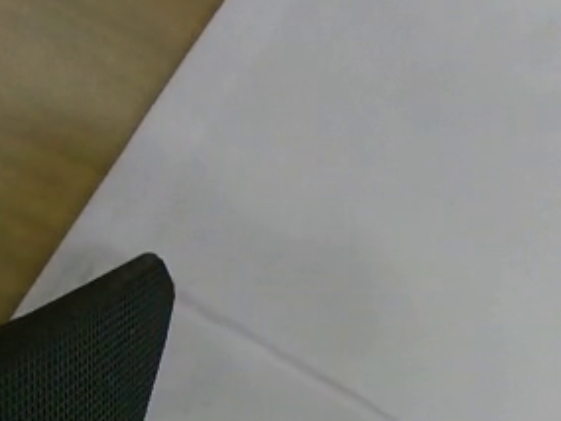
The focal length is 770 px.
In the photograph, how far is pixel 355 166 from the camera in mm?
271

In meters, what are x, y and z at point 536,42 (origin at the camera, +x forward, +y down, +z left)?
(0.286, -0.066, -0.099)

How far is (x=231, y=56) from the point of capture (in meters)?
0.256

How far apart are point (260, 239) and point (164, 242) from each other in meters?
0.031

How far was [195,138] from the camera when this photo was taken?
0.839 ft

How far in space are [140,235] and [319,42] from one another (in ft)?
0.284

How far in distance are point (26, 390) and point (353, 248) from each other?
0.589 ft

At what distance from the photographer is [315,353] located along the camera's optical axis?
27.4 centimetres

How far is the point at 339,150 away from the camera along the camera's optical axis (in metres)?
0.269

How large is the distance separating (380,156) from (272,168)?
0.130ft

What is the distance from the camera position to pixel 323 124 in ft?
0.875

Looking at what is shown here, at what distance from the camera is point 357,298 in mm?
276

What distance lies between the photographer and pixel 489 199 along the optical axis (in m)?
0.287

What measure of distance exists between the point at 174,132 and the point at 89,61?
3.3cm

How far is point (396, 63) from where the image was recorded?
10.70 inches

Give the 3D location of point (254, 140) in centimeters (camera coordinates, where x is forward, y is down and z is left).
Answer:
(26.1, -2.3, 0.8)

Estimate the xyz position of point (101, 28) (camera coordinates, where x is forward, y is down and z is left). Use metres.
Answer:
(0.245, -0.056, 0.053)

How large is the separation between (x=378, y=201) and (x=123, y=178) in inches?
3.42
